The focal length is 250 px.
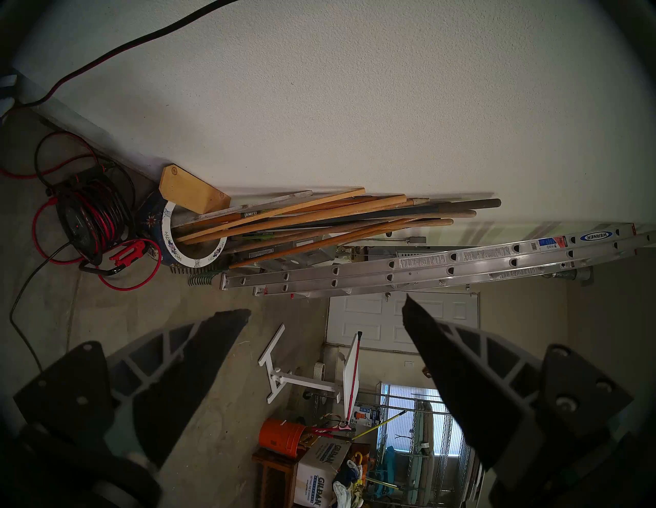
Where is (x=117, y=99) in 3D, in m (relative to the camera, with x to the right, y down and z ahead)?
(-0.589, -0.428, 0.578)

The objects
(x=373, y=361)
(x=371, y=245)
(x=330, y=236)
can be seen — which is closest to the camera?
(x=330, y=236)

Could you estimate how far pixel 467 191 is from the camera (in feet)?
3.069

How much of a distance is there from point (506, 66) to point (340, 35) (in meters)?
0.336

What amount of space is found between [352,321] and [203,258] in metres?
3.477

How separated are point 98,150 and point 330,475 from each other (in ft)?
10.195

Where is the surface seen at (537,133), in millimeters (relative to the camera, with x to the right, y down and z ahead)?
(570, -311, 560)

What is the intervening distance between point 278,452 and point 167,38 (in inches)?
124.29

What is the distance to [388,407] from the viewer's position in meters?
3.901

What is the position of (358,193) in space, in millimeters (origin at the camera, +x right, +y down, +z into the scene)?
(141, -234, 1028)

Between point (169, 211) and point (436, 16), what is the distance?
1034 millimetres

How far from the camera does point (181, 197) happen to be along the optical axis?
3.196 ft

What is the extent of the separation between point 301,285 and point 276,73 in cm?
123.6

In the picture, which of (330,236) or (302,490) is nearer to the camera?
(330,236)

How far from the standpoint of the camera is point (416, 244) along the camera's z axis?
161.7 centimetres

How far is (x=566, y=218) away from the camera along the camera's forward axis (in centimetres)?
101.1

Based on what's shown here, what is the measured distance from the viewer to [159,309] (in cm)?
121.7

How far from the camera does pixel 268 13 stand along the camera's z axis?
0.373 meters

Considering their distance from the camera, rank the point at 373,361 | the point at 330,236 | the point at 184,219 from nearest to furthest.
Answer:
1. the point at 184,219
2. the point at 330,236
3. the point at 373,361

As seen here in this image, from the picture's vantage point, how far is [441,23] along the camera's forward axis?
35.4 centimetres

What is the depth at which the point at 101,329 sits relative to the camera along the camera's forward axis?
90.4cm

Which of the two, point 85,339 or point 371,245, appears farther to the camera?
point 371,245

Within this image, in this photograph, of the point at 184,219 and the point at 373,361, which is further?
the point at 373,361
